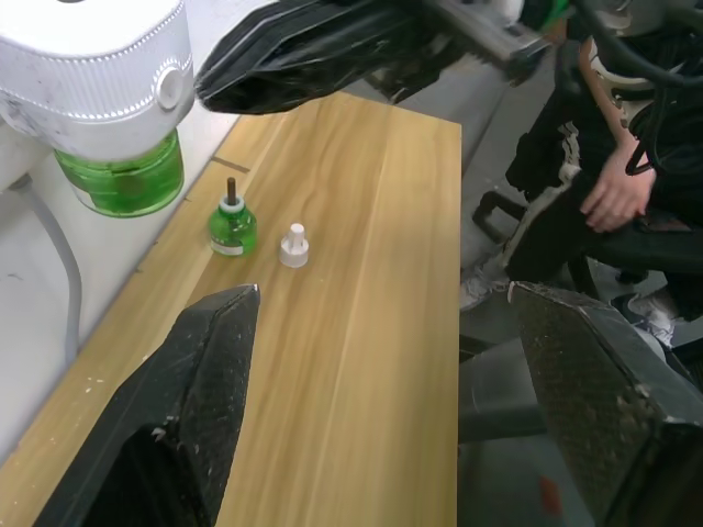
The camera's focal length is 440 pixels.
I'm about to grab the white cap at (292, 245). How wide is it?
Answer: 2.5 centimeters
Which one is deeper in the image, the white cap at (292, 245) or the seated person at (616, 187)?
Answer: the seated person
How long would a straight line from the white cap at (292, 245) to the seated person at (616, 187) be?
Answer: 68.3 centimeters
